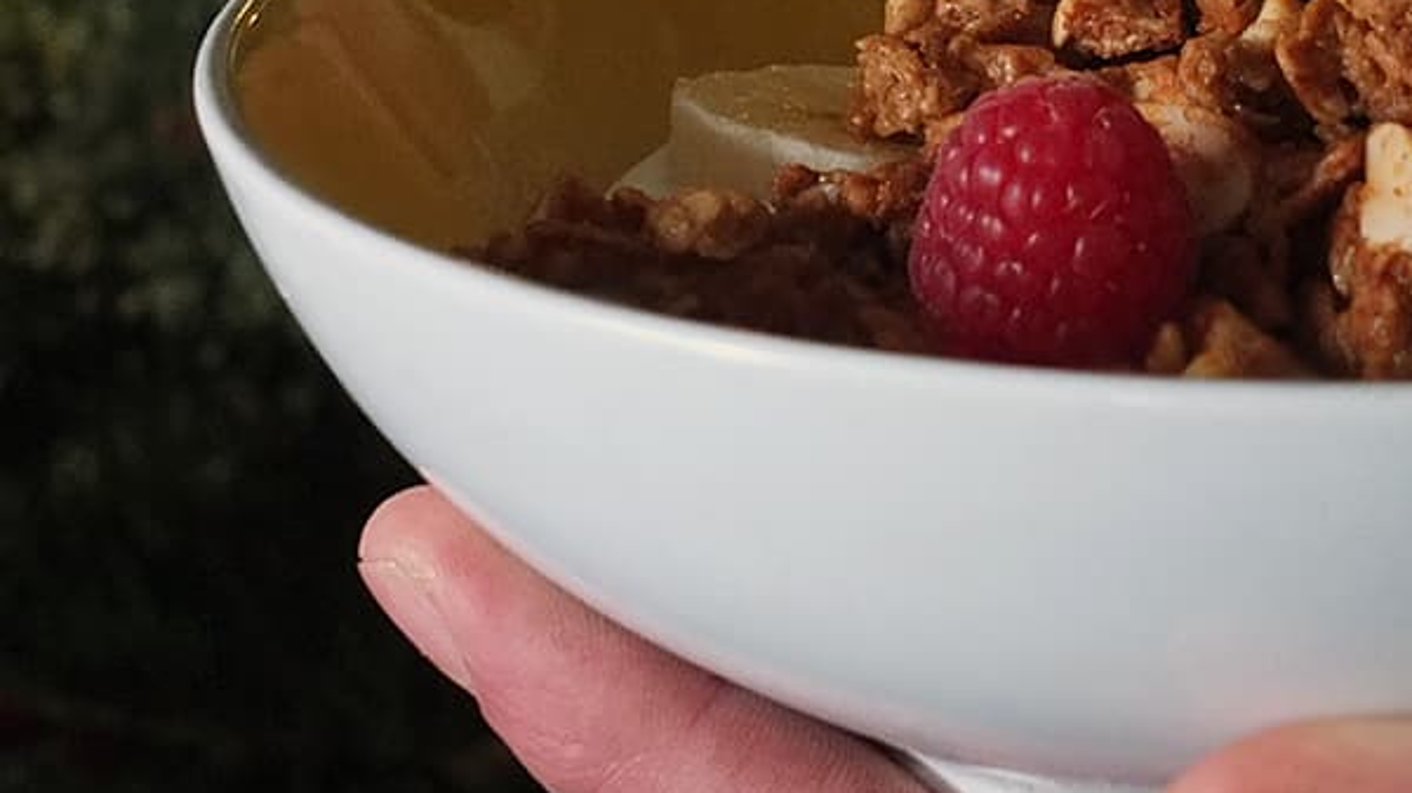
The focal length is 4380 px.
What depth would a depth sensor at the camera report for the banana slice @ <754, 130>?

about 13.6 inches

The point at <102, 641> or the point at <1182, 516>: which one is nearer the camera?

the point at <1182, 516>

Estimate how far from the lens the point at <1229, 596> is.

about 10.5 inches

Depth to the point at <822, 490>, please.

about 10.6 inches

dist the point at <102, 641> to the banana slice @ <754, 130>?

about 8.3 inches

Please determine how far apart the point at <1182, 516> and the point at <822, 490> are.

about 0.9 inches

